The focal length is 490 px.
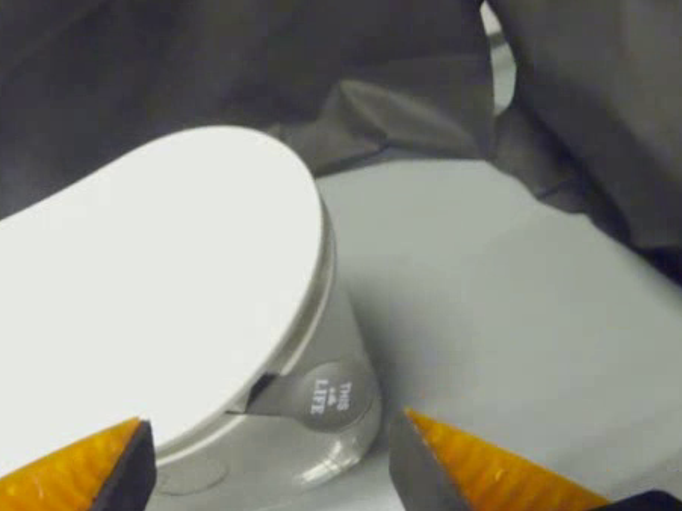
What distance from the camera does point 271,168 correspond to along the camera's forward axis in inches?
15.03

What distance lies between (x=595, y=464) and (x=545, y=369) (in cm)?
17.5

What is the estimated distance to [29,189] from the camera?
964 mm

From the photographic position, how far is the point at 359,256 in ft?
2.807

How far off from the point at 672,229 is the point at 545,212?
0.283 metres

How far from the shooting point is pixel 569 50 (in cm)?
54.3

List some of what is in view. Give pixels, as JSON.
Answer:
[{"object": "pale grey rounded ceramic bowl", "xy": [298, 430]}]

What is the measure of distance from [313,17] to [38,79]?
1.920ft

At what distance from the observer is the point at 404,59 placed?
90.5 centimetres

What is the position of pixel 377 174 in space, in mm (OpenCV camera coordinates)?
(77, -191, 1000)

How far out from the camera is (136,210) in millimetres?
403

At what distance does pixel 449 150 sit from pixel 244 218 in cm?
71.1

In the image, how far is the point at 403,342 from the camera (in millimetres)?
716

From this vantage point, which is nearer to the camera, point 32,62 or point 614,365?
point 614,365

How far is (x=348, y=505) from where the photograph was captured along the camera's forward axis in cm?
56.3

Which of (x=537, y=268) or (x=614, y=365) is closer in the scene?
(x=614, y=365)

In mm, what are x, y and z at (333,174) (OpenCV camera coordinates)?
(-15, -200, 1043)

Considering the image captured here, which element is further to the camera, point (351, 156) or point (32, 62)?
point (351, 156)
